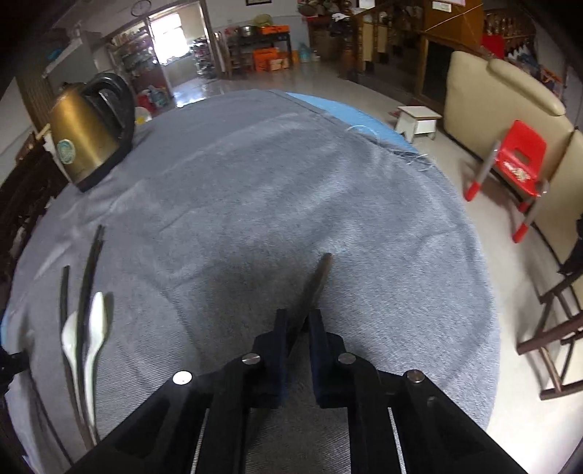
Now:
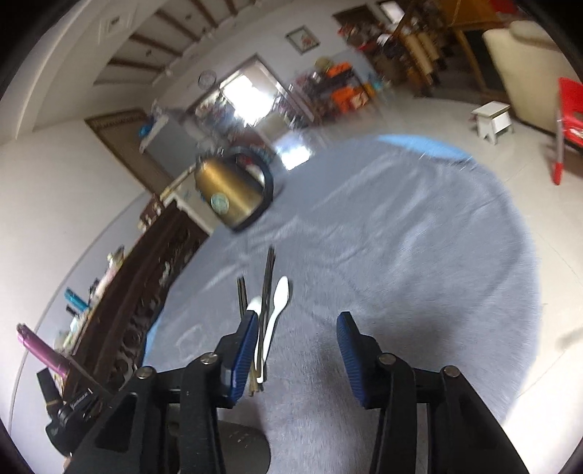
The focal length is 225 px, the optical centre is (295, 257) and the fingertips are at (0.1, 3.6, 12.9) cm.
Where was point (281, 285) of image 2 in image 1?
[97, 304]
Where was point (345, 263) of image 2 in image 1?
[187, 287]
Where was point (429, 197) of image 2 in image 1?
[350, 192]
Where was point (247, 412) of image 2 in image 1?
out of view
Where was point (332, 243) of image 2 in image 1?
[173, 238]
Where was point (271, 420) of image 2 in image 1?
out of view
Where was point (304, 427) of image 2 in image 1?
out of view
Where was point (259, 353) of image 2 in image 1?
[82, 410]
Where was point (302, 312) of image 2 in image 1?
[124, 362]
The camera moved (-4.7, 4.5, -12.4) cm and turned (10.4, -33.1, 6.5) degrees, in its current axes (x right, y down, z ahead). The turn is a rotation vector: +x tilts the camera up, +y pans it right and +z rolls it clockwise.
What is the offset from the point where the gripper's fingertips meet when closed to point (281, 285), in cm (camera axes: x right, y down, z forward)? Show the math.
Same point in image 1: (97, 304)
Lens distortion: too large to triangulate
Depth ≈ 31.3 cm
Right of the camera = (x − centre x) × depth / focal length = (281 − 295) × 31.3 / 225 = -1.9 cm
Down from the camera = (y − centre y) × depth / focal length = (285 − 257) × 31.3 / 225 = 3.9 cm
From the fingertips = (right, down, depth) − fingertips = (-1.9, 3.9, 31.3) − (0.1, 3.6, 12.9) = (-2.0, 0.3, 18.4) cm
Between the fingers? no
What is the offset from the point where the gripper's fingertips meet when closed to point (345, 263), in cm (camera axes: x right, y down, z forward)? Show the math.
Same point in image 1: (187, 287)
Lens distortion: small
Without the rotation = (187, 287) rotated by (-10.4, 33.1, -6.5) degrees = (329, 331)
Disparity in y = 331 − 263 = 68 px
Pixels from centre = 331 − 257 = 74 px
Depth = (focal length × move down − pixels from centre × move ahead) / disparity = (225 × 4.5 − 74 × (-12.4)) / 68 = (1012.5 − (-917.6)) / 68 = 1930.1 / 68 = 28.4 cm
Right of the camera ≈ 6.5 cm
Down from the camera ≈ 0.8 cm
From the fingertips = (right, down, depth) − fingertips = (6.5, 0.8, 28.4) − (0.1, 3.6, 12.9) = (6.4, -2.8, 15.5) cm
Between the fingers? no
